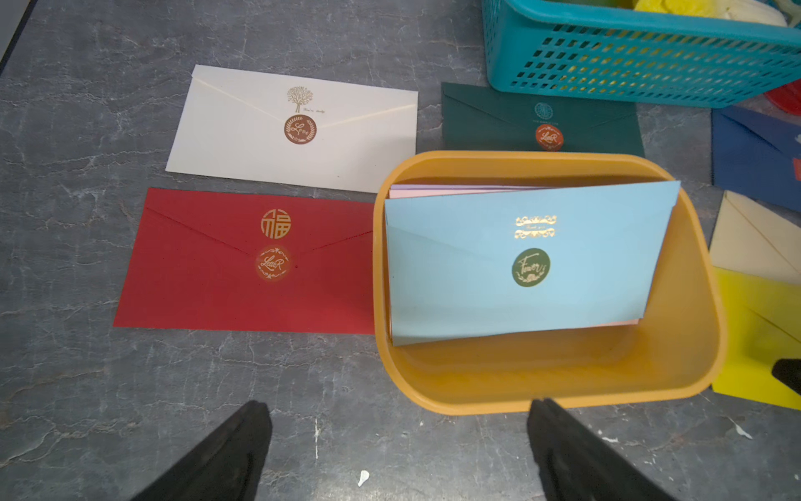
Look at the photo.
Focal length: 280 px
Prompt: Which side is the red envelope at pixel (240, 261) on compared to the green envelope at pixel (496, 120) in the image, right or left?
Response: Left

Prompt: From the gripper, is the light blue envelope at pixel (540, 259) toward the left or right edge of the image?
Response: Right

Prompt: Seen from the wrist camera, is moving the green envelope at pixel (496, 120) toward the storage box at pixel (657, 359) a move to the right or to the left?
Response: Right

Prompt: In the wrist camera image, which vertical direction is the light blue envelope at pixel (540, 259) from the green envelope at pixel (496, 120)? Reply with down or up.
Response: Down

Prompt: For the storage box at pixel (657, 359) to reach the green envelope at pixel (496, 120), which vertical direction in the image does it need to move?
Response: Up

Prompt: Using the green envelope at pixel (496, 120) as the origin, is the red envelope at pixel (240, 261) up or down along the image's vertical axis?
Response: Down

